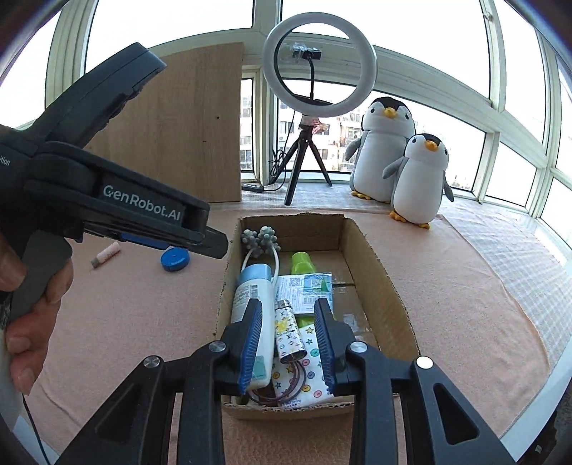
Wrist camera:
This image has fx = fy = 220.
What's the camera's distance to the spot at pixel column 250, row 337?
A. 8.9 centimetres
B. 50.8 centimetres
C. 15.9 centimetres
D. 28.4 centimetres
A
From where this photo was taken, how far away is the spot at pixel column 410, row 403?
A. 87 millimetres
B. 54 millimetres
B
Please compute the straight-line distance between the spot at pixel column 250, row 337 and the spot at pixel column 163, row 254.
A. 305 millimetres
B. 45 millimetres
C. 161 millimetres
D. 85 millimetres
A
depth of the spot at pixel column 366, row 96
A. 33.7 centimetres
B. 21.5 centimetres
A
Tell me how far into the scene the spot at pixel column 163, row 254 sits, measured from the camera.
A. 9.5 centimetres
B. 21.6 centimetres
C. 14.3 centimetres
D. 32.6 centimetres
D
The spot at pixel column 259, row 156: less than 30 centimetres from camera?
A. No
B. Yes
A
